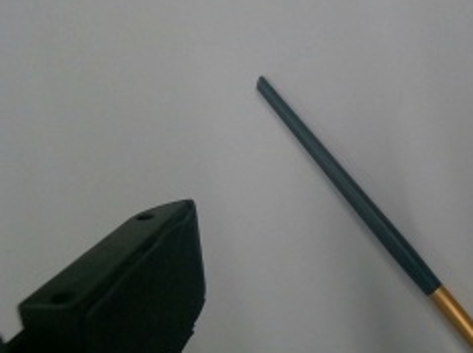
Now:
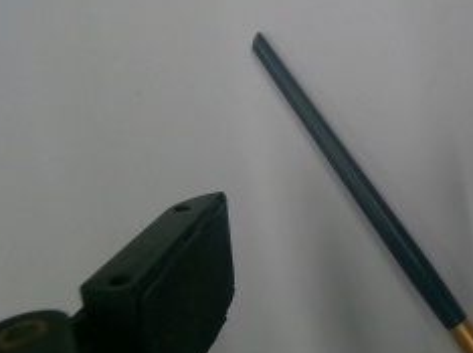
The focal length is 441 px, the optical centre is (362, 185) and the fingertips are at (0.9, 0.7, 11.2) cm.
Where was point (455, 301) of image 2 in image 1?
[432, 273]
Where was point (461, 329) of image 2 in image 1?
[439, 294]
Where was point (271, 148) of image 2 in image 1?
[276, 164]
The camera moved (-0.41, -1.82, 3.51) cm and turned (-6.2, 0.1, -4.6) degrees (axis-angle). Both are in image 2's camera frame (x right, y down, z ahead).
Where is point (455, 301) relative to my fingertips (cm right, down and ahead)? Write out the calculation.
In image 1: (432, 273)
Lens distortion: small
With the camera's turn undone = (432, 273) rotated by (6.2, -0.1, 4.6) degrees = (425, 229)
Parallax in y = 229 - 301 = -72 px
Pixels from centre = 229 - 185 = 44 px
Depth = (focal length * move down - pixels from centre * move ahead) / parallax = (441 * (-1.82) - 44 * 3.51) / (-72) = (-802.62 - 154.44) / (-72) = -957.06 / (-72) = 13.3 cm
Right of the camera = (x - centre x) * depth / focal length = (455 - 362) * 13.3 / 441 = 2.8 cm
Down from the camera = (y - centre y) * depth / focal length = (301 - 185) * 13.3 / 441 = 3.5 cm
From the fingertips = (right, down, depth) - fingertips = (2.8, 3.5, 13.3) - (0.9, 0.7, 11.2) = (1.9, 2.8, 2.1) cm
Between the fingers? no
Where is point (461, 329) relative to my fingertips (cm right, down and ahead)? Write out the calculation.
In image 1: (439, 294)
Lens distortion: small
With the camera's turn undone = (439, 294) rotated by (6.2, -0.1, 4.6) degrees = (430, 250)
Parallax in y = 250 - 329 = -79 px
Pixels from centre = 250 - 185 = 65 px
Depth = (focal length * move down - pixels from centre * move ahead) / parallax = (441 * (-1.82) - 65 * 3.51) / (-79) = (-802.62 - 228.15) / (-79) = -1030.77 / (-79) = 13.0 cm
Right of the camera = (x - centre x) * depth / focal length = (461 - 362) * 13.0 / 441 = 2.9 cm
Down from the camera = (y - centre y) * depth / focal length = (329 - 185) * 13.0 / 441 = 4.2 cm
From the fingertips = (right, down, depth) - fingertips = (2.9, 4.2, 13.0) - (0.9, 0.7, 11.2) = (2.0, 3.5, 1.8) cm
Between the fingers? no
